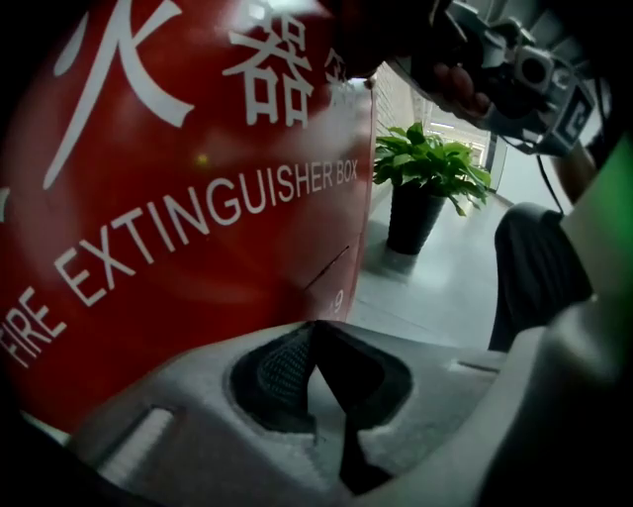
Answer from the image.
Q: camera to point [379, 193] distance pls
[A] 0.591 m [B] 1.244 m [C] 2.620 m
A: [B] 1.244 m
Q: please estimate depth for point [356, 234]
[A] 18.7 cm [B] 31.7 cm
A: [A] 18.7 cm
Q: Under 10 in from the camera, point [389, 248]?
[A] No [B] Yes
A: [A] No
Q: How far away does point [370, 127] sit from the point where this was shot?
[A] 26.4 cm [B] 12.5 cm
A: [B] 12.5 cm
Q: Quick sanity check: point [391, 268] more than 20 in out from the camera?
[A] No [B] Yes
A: [B] Yes
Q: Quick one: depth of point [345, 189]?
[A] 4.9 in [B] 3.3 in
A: [A] 4.9 in
